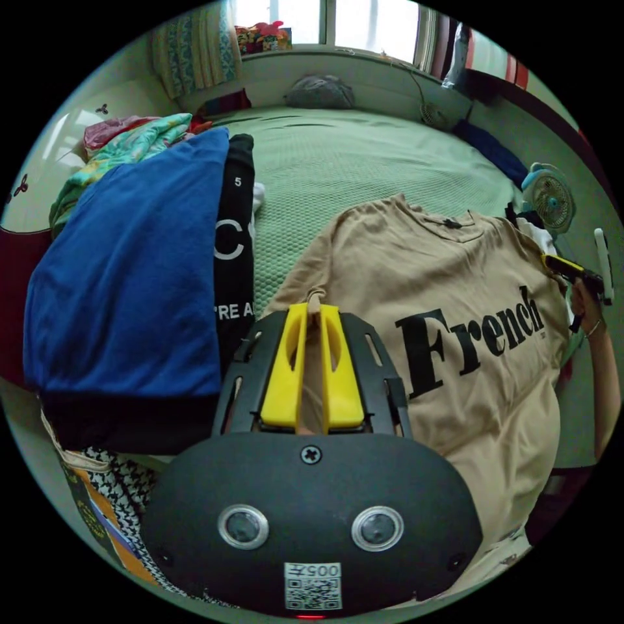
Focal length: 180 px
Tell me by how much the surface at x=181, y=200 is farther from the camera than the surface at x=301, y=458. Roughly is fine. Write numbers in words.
Seventy-three millimetres
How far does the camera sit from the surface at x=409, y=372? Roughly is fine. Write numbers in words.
One hundred eighty-four millimetres
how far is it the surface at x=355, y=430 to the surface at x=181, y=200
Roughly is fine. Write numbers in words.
Two hundred twelve millimetres
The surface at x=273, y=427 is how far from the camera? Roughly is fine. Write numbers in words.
Sixty-two millimetres
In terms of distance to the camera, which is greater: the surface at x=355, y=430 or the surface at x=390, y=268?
The surface at x=390, y=268
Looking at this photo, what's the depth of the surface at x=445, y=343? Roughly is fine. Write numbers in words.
One hundred ninety millimetres
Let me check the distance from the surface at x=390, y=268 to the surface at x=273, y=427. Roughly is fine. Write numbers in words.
Two hundred fourteen millimetres
